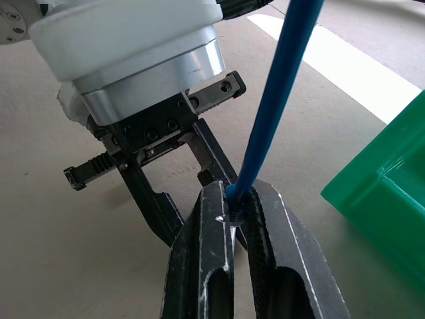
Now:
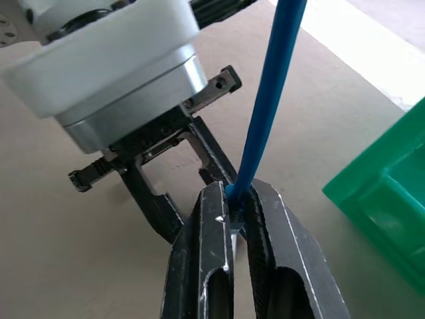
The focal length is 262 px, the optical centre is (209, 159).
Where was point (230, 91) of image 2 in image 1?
[234, 96]
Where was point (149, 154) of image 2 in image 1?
[151, 151]
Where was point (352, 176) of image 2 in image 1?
[350, 177]
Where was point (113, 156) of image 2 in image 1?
[115, 150]
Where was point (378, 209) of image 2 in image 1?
[376, 208]
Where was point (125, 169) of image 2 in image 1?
[126, 165]
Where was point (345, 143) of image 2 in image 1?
[338, 153]
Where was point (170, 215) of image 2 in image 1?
[170, 215]
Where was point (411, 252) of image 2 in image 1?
[411, 251]
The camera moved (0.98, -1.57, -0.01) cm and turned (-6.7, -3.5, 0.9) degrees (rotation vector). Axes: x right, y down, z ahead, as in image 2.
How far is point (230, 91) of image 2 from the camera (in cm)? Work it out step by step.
Match in image 1: (234, 96)
Lens distortion: small
Corrected for the turn = (234, 96) rotated by (6.7, 3.5, -0.9) degrees = (250, 61)
Disparity in y = 61 - 91 = -30 px
Pixels from centre = 61 - 159 = -98 px
Depth = (focal length * move down - pixels from centre * move ahead) / disparity = (262 * (-1.57) - (-98) * (-0.01)) / (-30) = (-411.34 - 0.98) / (-30) = -412.32 / (-30) = 13.7 cm
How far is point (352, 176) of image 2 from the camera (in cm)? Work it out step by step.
Match in image 1: (350, 177)
Lens distortion: small
Corrected for the turn = (350, 177) rotated by (6.7, 3.5, -0.9) degrees = (371, 144)
Disparity in y = 144 - 176 = -32 px
Pixels from centre = 144 - 159 = -15 px
Depth = (focal length * move down - pixels from centre * move ahead) / disparity = (262 * (-1.57) - (-15) * (-0.01)) / (-32) = (-411.34 - 0.15) / (-32) = -411.49 / (-32) = 12.9 cm
